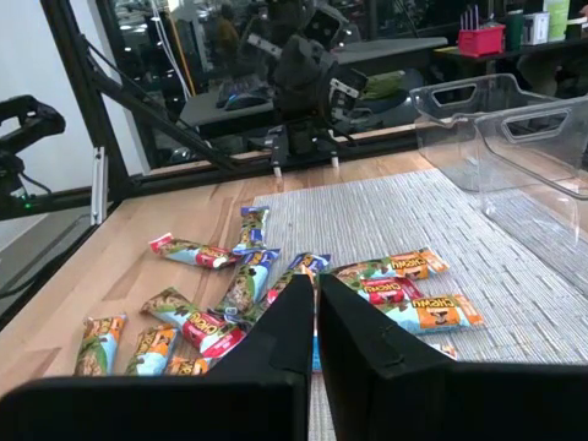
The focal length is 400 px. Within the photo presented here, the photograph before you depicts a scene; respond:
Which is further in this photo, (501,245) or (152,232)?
(152,232)

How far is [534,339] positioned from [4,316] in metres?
0.514

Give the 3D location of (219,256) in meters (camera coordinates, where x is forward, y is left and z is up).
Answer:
(0.454, 0.086, -0.042)

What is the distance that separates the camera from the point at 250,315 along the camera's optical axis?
35.3cm

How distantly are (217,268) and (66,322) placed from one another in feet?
0.551

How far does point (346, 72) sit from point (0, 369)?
1.777 ft

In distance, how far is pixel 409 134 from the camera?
76.9 centimetres

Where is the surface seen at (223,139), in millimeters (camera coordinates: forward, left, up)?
(1066, 192, 220)

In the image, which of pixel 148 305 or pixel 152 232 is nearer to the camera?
pixel 148 305

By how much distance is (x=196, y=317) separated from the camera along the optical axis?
0.349m

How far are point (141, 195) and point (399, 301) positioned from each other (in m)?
0.588

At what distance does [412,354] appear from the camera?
0.063m

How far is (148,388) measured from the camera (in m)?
0.034

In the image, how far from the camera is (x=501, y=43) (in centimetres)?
204.0

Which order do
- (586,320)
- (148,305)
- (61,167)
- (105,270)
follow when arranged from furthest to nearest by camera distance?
(61,167)
(105,270)
(148,305)
(586,320)

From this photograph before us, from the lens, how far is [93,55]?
681 millimetres

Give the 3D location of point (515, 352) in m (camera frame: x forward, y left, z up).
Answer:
(0.288, -0.157, -0.094)

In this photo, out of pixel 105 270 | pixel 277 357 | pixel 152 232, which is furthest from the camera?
pixel 152 232

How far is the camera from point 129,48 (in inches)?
127.66

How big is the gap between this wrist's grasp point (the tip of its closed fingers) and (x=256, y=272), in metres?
0.306

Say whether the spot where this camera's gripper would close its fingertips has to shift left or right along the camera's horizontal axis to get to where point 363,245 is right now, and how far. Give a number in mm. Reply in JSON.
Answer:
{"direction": "right", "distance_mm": 73}

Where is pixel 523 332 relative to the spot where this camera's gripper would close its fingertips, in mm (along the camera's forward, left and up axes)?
(194, -166, -65)

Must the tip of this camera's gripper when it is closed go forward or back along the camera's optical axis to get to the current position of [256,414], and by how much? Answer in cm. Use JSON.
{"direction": "back", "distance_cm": 7.4}

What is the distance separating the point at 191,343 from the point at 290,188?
1.229ft

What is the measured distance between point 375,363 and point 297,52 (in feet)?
1.672

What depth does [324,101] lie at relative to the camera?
0.573m

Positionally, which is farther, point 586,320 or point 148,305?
point 148,305
